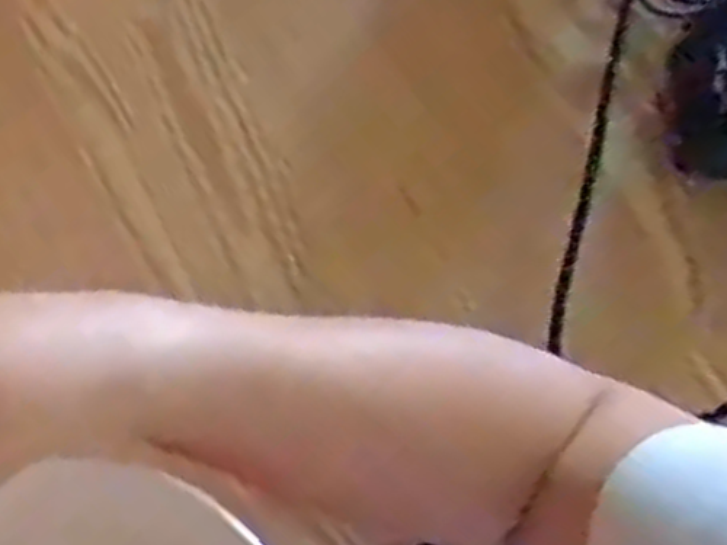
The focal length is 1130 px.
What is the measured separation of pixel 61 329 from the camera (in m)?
0.292

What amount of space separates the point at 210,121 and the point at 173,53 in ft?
0.116

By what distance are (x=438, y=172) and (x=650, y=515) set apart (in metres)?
0.196

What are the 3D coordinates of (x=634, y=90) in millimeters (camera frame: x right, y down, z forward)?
(121, -82, 547)

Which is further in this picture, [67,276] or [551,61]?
[551,61]

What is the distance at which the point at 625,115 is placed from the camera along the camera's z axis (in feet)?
1.796

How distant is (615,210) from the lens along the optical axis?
1.784 feet

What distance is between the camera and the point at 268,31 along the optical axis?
0.525 m

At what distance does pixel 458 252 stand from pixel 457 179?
0.106 ft

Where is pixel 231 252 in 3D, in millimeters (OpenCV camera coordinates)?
(-59, -9, 499)

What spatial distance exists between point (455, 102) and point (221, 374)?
0.224 meters

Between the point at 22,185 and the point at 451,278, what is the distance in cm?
19.6

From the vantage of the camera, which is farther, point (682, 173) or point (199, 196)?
point (682, 173)

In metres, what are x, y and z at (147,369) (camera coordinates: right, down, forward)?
(-0.058, 0.026, 0.297)

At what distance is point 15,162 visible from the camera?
1.601ft

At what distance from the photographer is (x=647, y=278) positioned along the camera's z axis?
1.752 feet

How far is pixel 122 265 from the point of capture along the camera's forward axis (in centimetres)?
48.3

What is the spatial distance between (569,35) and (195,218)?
0.627 ft

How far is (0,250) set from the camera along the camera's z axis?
0.476m

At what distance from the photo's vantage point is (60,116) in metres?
0.497
